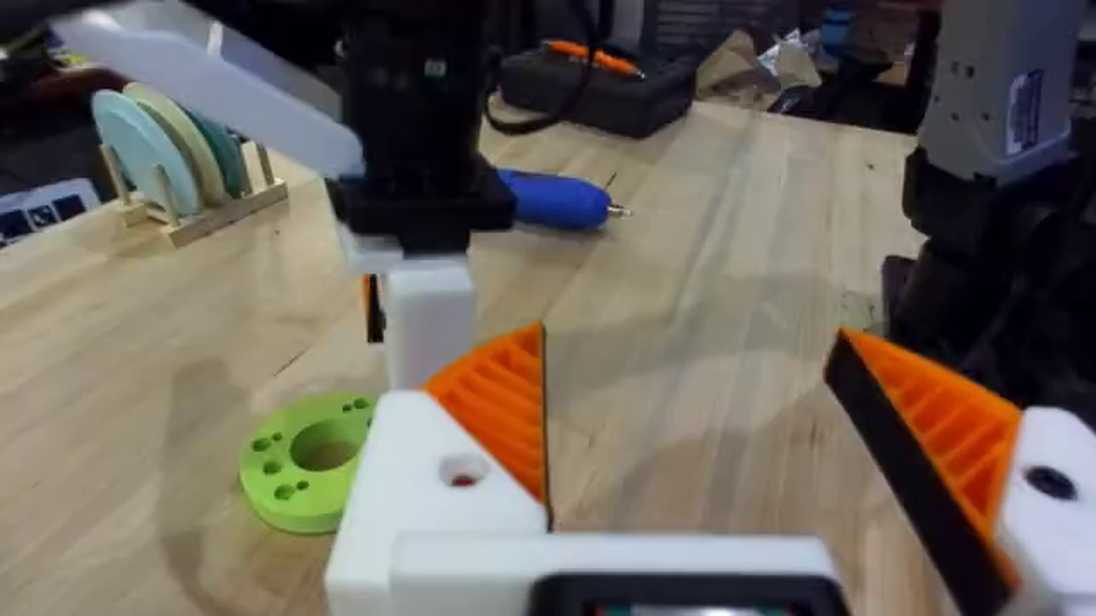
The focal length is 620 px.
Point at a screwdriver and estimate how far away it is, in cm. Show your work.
Location: (560, 202)
Edges: (560, 228), (567, 179)
Size in pixels = √((567 - 560)² + (228 - 179)²) = 49 px
Real size ≈ 4.5 cm
Distance from the camera = focal length · real size / size in pixels = 620 · 4.5 / 49 = 56.9 cm
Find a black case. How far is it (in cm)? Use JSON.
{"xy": [629, 105], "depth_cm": 78.5}
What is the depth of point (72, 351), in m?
0.428
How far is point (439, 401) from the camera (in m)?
0.156
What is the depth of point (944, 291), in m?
0.411
